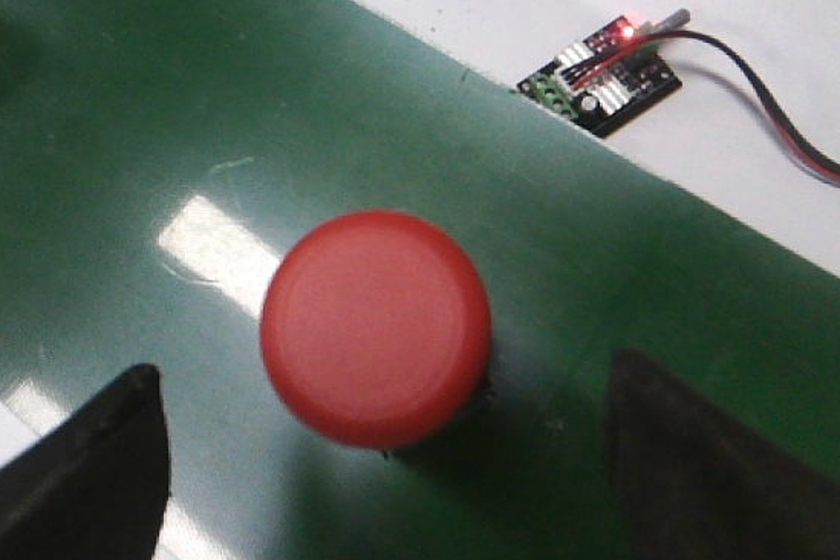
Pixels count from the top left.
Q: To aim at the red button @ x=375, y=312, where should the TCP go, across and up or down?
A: You'd go 0.004 m to the left and 0.012 m up.
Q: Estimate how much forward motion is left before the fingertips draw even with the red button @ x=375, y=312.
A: 0.012 m from the fingertips.
